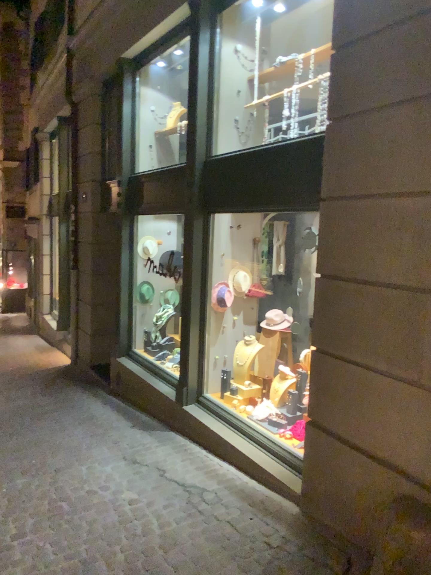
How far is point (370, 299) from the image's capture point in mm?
2619

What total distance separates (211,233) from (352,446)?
2.51 metres

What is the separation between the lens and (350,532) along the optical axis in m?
2.74

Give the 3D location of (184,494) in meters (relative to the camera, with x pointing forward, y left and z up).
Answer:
(3.38, 0.22, -1.51)

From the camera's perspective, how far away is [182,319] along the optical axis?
4.64 meters

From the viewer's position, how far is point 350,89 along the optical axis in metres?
2.72

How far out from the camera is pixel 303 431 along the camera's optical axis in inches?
143

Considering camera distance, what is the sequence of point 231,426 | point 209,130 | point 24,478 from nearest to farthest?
point 24,478 < point 231,426 < point 209,130

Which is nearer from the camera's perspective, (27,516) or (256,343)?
(27,516)

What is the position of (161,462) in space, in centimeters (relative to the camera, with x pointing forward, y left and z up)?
(391, 43, -149)

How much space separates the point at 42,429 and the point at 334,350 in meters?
3.22

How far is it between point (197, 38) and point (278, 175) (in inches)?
70.7

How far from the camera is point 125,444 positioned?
4.30 metres

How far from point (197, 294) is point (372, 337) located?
228cm

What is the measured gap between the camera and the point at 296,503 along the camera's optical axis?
3164 millimetres

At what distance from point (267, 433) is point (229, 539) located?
1.12m

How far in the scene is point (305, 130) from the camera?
3.76 metres

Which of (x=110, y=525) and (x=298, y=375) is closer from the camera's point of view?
(x=110, y=525)

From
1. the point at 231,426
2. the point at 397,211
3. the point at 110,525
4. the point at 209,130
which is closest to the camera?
the point at 397,211

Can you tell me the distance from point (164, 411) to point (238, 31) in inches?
149

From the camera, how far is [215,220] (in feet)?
15.3

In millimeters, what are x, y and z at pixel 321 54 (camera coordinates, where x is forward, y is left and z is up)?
(3738, -834, 1781)

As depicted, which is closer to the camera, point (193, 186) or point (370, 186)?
point (370, 186)
